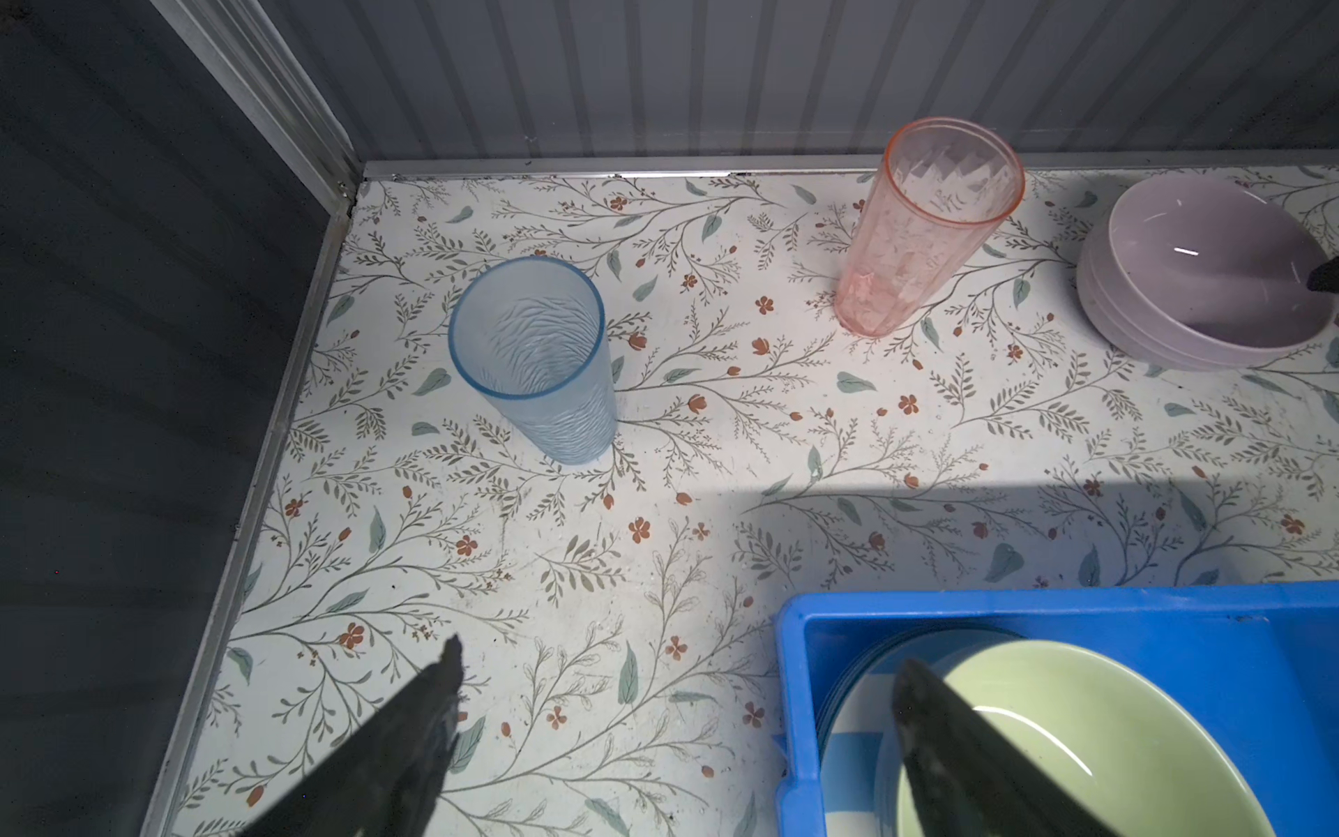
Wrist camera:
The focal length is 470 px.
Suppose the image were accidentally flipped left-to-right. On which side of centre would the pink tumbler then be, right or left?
left
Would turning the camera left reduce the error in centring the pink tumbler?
no
